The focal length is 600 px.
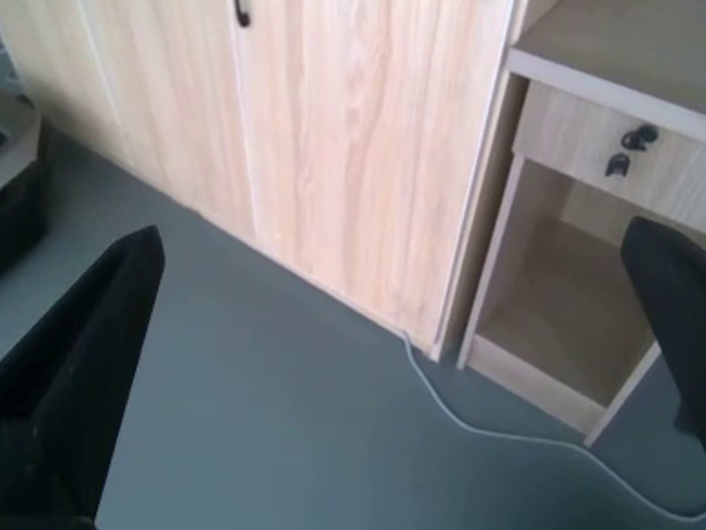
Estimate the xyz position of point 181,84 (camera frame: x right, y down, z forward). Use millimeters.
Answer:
(-303, -313, 1051)

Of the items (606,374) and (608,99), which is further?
(606,374)

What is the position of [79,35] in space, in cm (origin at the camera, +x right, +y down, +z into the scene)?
(-52.9, -44.1, 114.7)

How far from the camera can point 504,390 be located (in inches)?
43.91

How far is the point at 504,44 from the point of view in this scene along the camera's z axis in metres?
0.680

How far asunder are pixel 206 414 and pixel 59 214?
0.625 metres

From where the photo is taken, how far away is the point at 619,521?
0.979 meters

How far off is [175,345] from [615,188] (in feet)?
2.683

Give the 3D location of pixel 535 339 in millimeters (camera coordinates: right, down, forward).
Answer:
(320, 135, 1062)

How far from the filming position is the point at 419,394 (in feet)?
3.619

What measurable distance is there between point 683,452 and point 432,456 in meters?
0.436

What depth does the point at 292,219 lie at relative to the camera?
110.2 cm

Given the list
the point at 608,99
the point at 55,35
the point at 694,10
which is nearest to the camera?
the point at 608,99

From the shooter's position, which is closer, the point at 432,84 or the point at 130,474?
the point at 432,84

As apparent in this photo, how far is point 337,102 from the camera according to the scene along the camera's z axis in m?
0.868

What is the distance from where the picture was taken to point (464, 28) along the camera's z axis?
69.3 centimetres

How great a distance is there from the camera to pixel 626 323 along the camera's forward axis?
3.543ft

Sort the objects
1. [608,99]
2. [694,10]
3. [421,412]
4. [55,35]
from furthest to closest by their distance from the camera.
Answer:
[55,35] → [421,412] → [694,10] → [608,99]

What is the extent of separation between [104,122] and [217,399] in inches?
25.96

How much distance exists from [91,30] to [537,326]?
3.221ft

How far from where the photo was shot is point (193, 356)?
1.132 metres

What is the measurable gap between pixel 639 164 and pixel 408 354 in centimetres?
59.1

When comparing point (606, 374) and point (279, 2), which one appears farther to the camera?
point (606, 374)
